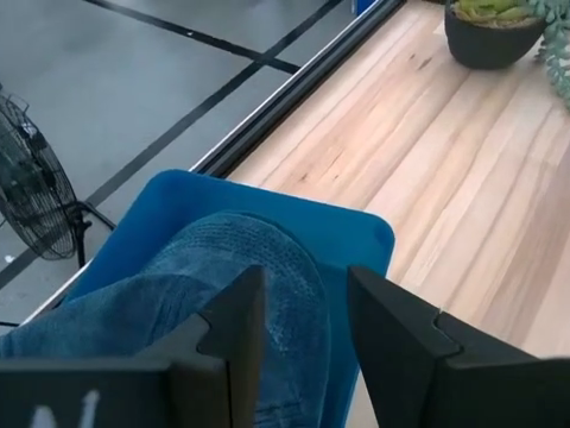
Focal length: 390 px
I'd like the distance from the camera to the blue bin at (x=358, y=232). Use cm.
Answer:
Estimated at 26.2 cm.
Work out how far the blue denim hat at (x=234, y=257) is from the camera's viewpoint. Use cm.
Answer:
It's about 24.3 cm away.
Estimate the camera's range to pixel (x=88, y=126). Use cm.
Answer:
Somewhere near 184.9 cm.
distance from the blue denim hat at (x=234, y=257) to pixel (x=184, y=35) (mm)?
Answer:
I get 2382 mm.
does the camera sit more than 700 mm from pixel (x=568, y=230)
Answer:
No.
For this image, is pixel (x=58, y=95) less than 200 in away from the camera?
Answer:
Yes.
